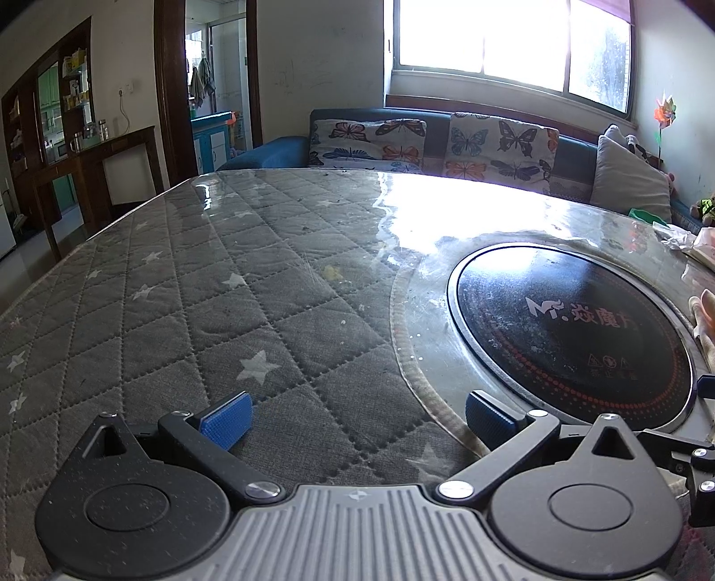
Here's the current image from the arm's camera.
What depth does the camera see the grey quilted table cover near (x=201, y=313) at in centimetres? 22 cm.
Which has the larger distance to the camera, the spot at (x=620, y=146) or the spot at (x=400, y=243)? The spot at (x=620, y=146).
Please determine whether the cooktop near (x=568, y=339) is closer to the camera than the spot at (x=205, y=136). Yes.
